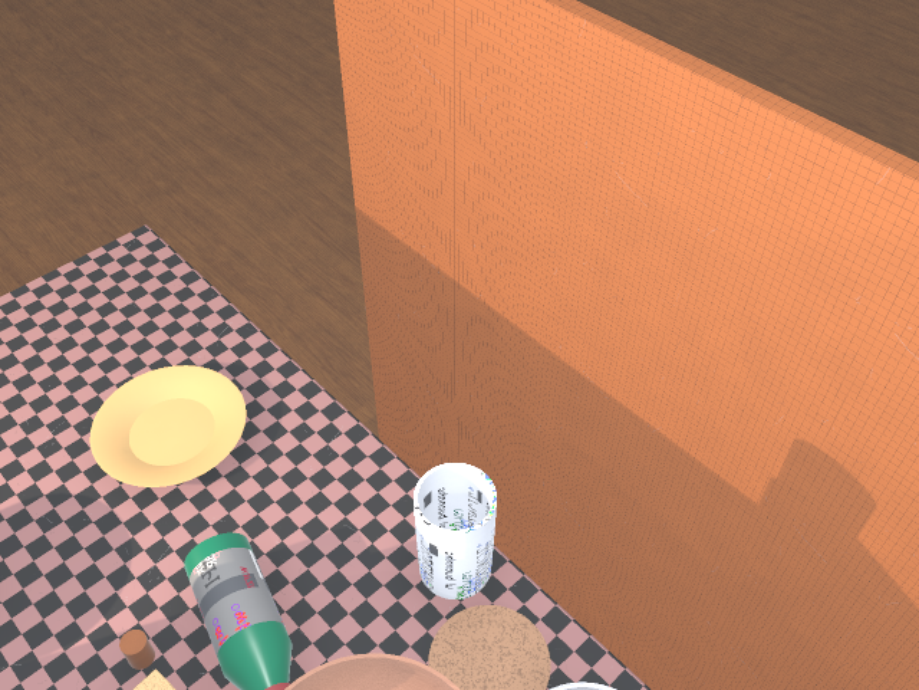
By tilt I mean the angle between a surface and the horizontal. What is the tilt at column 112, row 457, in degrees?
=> 20
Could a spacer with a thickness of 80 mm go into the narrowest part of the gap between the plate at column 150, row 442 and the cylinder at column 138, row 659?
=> Yes.
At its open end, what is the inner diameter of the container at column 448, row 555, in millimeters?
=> 56
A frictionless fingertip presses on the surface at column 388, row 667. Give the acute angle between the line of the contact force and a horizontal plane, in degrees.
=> 13
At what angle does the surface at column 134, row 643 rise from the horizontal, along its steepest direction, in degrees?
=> 1
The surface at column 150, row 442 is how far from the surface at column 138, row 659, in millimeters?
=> 215
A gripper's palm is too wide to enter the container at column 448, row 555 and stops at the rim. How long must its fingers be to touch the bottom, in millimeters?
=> 102
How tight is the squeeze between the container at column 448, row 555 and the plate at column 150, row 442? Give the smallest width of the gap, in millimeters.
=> 196
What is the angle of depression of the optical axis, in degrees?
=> 48
